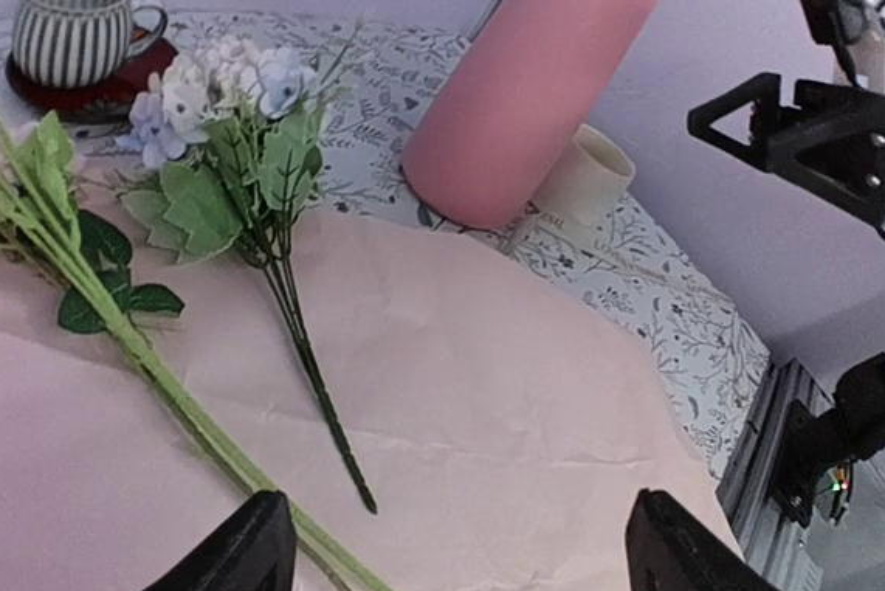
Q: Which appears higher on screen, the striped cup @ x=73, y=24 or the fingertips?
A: In the picture, the striped cup @ x=73, y=24 appears higher than the fingertips.
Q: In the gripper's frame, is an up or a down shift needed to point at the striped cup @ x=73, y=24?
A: Move up.
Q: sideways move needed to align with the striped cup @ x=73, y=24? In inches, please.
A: My estimate is 11 in to the left.
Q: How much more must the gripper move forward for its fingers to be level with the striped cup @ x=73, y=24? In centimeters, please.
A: 25 cm from the fingertips.
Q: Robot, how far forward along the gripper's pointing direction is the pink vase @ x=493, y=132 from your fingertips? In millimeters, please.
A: 339 mm in the pointing direction.
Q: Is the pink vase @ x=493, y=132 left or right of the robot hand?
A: My answer: right.
